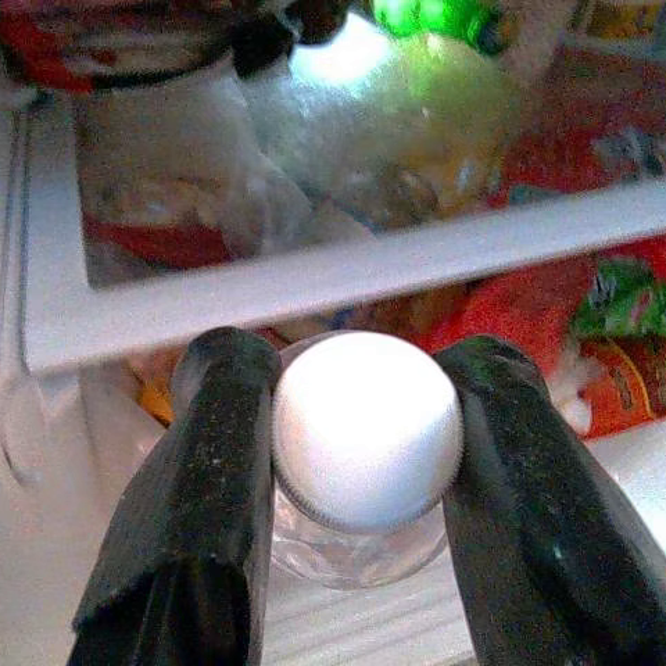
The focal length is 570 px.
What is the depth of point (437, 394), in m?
0.083
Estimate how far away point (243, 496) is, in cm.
6.1
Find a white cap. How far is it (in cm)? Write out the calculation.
Pixel: (366, 410)
Endpoints: (367, 333), (367, 532)
Size in the image = 532 − 333 = 199 px
Actual size ≈ 2.9 cm
Distance from the camera = focal length × actual size ÷ size in the image = 570 × 2.9 ÷ 199 = 8.3 cm
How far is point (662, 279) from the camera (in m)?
0.412
